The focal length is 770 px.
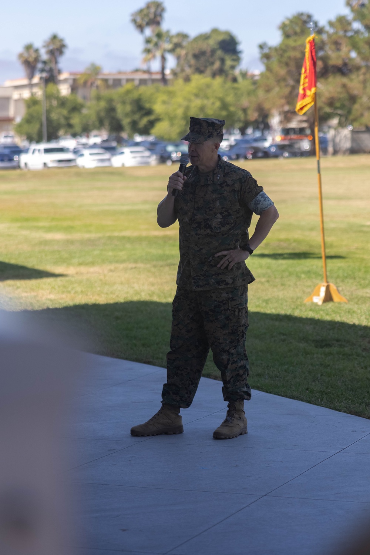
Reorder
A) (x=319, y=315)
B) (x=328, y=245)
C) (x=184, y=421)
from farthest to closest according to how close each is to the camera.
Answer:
(x=328, y=245) > (x=319, y=315) > (x=184, y=421)

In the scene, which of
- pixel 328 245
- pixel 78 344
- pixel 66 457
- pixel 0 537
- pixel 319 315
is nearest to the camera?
pixel 0 537

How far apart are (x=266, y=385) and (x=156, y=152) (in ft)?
165

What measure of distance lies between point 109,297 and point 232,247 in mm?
6044

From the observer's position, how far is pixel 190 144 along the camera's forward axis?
15.3 feet

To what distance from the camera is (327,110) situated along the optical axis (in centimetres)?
6334

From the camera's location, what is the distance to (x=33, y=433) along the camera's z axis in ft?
15.9

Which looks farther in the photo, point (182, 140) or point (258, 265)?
point (258, 265)

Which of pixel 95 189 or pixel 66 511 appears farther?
pixel 95 189

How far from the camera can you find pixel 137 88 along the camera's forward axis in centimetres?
7819

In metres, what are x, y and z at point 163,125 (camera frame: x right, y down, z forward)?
(-1.94, -13.61, 69.19)

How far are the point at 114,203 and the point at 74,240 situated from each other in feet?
31.6

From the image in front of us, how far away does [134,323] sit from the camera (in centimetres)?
885

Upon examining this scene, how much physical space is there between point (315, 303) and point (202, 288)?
547cm

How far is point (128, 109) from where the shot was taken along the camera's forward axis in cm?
7412

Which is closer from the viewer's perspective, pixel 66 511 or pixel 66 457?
pixel 66 511

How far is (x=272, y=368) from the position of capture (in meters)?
6.80

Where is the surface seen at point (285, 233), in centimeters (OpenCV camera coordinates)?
(231, -101, 1781)

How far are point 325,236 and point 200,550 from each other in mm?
14188

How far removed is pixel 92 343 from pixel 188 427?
9.90 ft

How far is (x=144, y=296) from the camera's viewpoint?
1070cm

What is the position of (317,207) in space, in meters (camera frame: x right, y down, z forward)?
(4.07, -2.16, 23.70)

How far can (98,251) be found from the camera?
1548 cm
